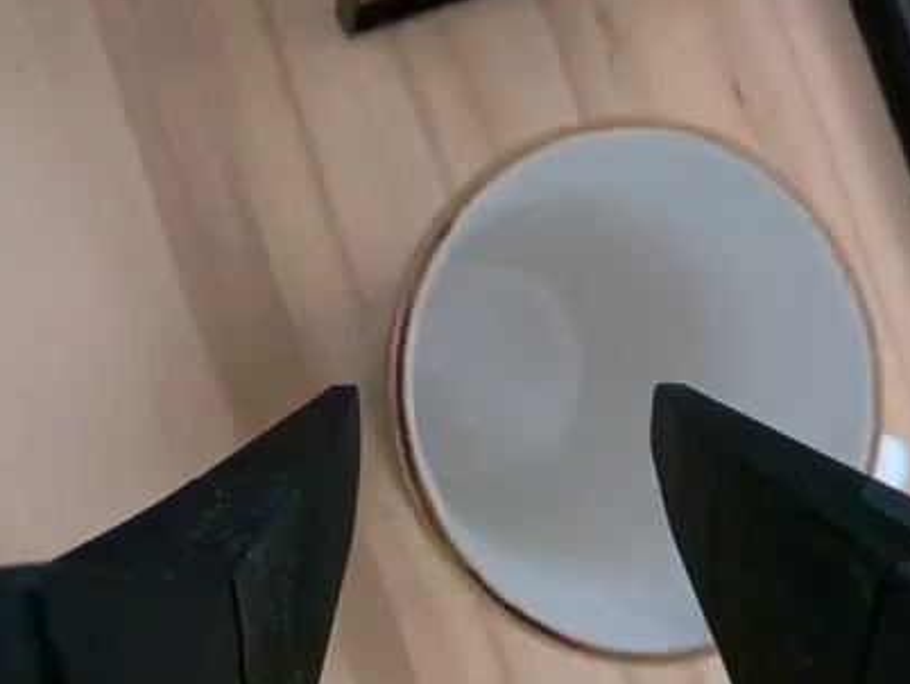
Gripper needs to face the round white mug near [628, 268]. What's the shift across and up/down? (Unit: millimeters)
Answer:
right by 22; up by 12
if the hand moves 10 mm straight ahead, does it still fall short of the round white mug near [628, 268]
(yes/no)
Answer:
yes
